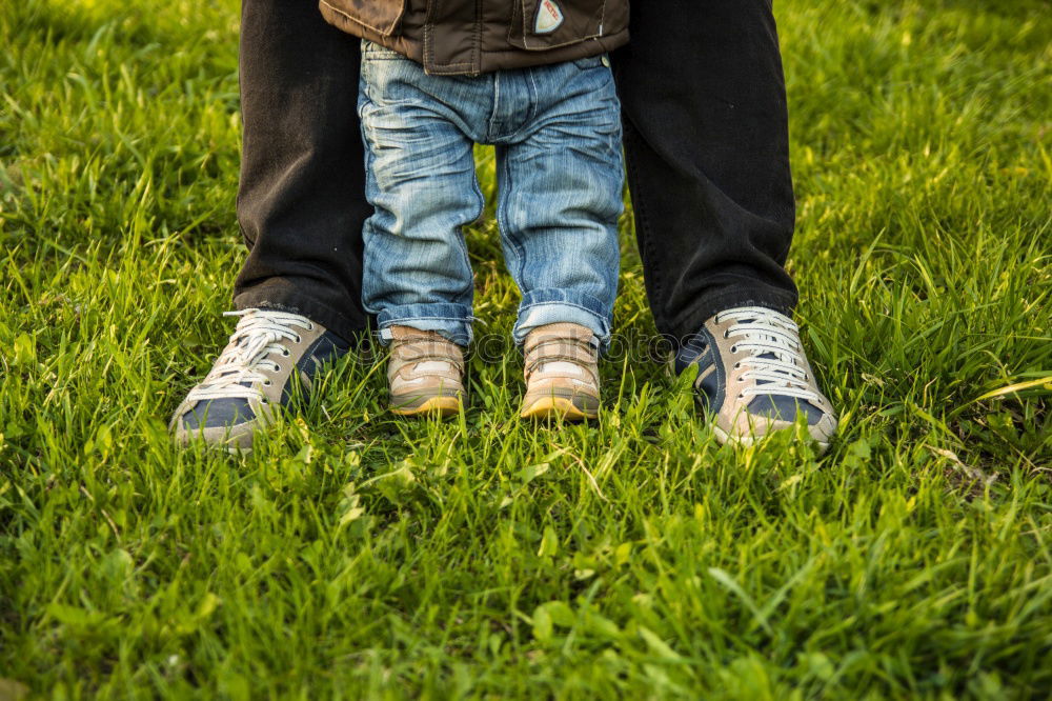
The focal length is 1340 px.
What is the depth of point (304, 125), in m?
1.45
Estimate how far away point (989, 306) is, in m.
1.49
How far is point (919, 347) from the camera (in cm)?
144.9
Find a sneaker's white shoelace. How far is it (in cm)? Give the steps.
Position in the image: (249, 355)
Edge pixels: (197, 400), (288, 314)
Apparent span = sqrt((288 - 197)^2 + (400 - 314)^2) = 125 px
True span: about 13.4 cm
Distance from the camera = focal length * true span / apparent span = 1340 * 13.4 / 125 = 143.6 cm
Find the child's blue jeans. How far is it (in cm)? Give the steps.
Position in the image: (530, 186)
Edge pixels: (358, 104), (616, 273)
Apparent span = sqrt((616 - 358)^2 + (273 - 104)^2) = 308 px
True span: about 33.4 cm
Distance from the camera = focal length * true span / apparent span = 1340 * 33.4 / 308 = 145.3 cm
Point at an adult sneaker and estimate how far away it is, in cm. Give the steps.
Position in the image: (254, 378)
Edge pixels: (180, 443), (317, 323)
Apparent span = sqrt((317 - 180)^2 + (443 - 323)^2) = 182 px
True span: about 19.1 cm
Distance from the camera = focal length * true span / apparent span = 1340 * 19.1 / 182 = 140.6 cm
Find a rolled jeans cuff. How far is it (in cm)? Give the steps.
Position in the image: (563, 313)
Edge pixels: (519, 311), (612, 315)
Apparent span = sqrt((612 - 519)^2 + (315 - 311)^2) = 93 px
True span: about 10.2 cm
Distance from the camera = focal length * true span / apparent span = 1340 * 10.2 / 93 = 147.0 cm
